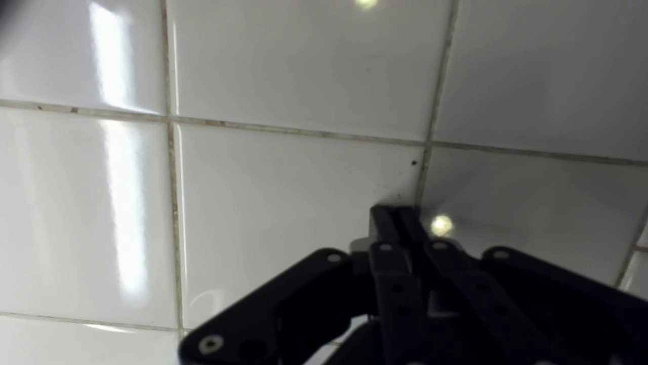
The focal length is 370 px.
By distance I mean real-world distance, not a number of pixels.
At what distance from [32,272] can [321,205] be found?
0.149m

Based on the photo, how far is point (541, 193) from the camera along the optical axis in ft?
0.541

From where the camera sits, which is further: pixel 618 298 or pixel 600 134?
pixel 600 134

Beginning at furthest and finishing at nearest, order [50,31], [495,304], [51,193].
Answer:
1. [51,193]
2. [50,31]
3. [495,304]

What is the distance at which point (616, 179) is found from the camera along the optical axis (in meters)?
0.162

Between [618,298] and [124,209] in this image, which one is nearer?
[618,298]

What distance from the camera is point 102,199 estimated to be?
17.1 centimetres

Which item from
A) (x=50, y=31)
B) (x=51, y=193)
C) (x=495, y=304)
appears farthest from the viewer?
(x=51, y=193)

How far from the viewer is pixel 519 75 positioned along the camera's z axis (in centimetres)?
15.0

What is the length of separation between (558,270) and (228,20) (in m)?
0.145

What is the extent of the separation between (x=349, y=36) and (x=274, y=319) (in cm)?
10.9

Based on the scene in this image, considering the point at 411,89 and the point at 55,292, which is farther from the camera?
the point at 55,292

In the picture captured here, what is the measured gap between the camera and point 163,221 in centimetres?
17.4

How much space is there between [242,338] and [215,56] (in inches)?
4.36

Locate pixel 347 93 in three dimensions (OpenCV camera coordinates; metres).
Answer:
(0.008, -0.038, 0.153)

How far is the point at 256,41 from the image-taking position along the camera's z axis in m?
0.148

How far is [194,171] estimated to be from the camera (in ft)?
0.543

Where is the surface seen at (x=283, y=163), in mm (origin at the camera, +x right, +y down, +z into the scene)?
(-19, -9, 163)

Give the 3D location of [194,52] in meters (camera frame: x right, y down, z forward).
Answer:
(-0.053, -0.053, 0.149)

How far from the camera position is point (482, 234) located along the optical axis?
0.172m

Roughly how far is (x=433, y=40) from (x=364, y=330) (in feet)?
0.368

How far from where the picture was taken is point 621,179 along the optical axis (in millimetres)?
162

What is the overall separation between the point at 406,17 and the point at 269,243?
0.114 metres
